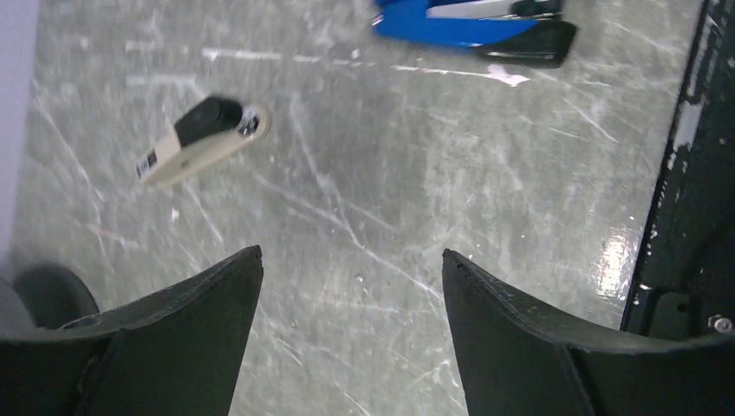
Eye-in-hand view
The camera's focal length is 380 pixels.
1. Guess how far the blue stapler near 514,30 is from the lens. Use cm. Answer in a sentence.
The distance from the camera to the blue stapler near 514,30 comes out to 25cm.
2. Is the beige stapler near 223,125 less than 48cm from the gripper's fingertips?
Yes
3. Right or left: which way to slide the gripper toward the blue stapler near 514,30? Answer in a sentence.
Relative to the end effector, the blue stapler near 514,30 falls on the right.
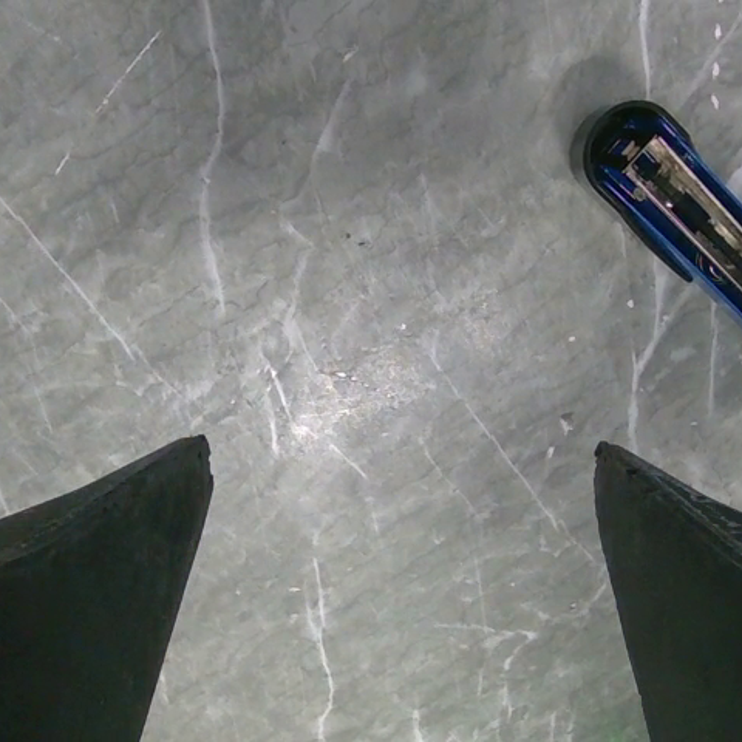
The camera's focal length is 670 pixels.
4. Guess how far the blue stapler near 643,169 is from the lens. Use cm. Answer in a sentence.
The distance from the camera to the blue stapler near 643,169 comes out to 18cm.
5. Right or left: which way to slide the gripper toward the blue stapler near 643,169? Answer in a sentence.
Relative to the end effector, the blue stapler near 643,169 falls on the right.
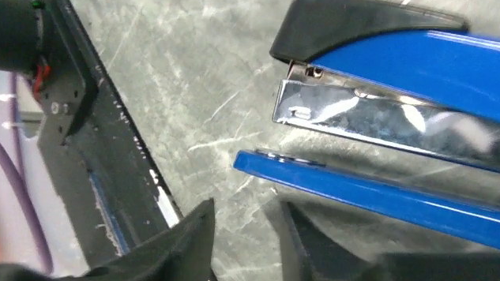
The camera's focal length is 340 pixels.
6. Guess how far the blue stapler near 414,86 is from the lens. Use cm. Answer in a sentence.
The distance from the camera to the blue stapler near 414,86 comes out to 10cm.
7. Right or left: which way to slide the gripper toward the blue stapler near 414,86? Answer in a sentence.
Relative to the end effector, the blue stapler near 414,86 falls on the right.
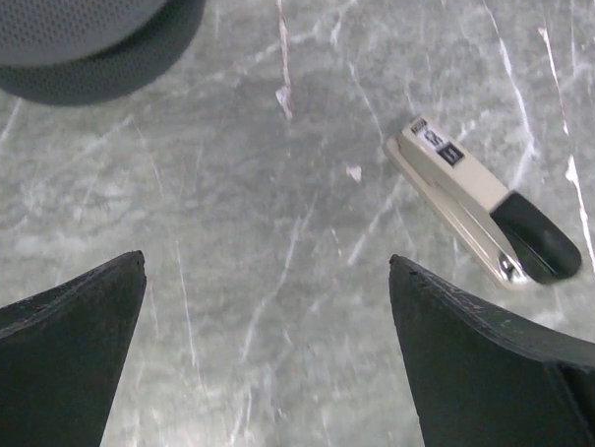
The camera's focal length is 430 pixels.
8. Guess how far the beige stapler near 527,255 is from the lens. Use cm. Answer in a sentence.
The distance from the camera to the beige stapler near 527,255 comes out to 27cm.
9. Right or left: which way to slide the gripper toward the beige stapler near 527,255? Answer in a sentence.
Relative to the end effector, the beige stapler near 527,255 falls on the right.
